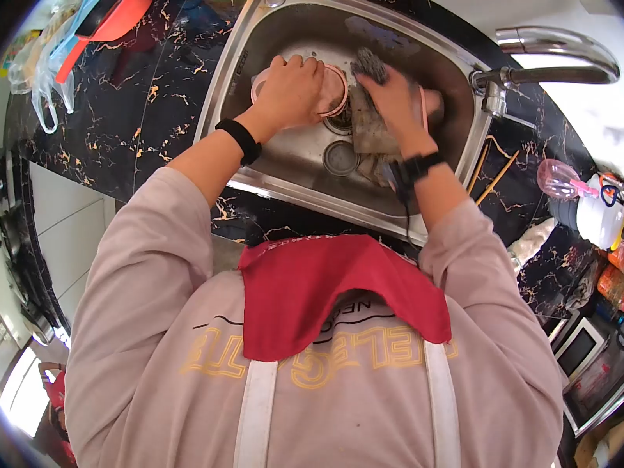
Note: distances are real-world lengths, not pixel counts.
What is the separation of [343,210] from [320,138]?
0.777ft

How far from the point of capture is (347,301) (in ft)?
0.69

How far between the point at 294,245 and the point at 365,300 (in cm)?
14.8

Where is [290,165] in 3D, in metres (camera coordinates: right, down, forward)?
(-0.053, -0.166, 0.567)

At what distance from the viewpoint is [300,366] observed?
0.15 m

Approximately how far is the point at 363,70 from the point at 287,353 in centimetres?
39.5

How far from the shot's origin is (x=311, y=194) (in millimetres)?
398

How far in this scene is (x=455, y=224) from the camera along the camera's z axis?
0.26m

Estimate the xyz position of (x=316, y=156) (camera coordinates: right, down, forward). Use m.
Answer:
(0.009, -0.184, 0.550)

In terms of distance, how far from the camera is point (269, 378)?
0.450ft

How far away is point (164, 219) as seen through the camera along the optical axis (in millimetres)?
197

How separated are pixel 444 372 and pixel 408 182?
10.36 inches

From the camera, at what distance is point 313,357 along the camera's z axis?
0.17 metres

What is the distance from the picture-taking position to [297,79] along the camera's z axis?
0.29 metres

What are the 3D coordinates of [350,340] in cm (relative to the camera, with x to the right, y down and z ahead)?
(2.8, 7.9, 16.4)

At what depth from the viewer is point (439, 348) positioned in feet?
0.49
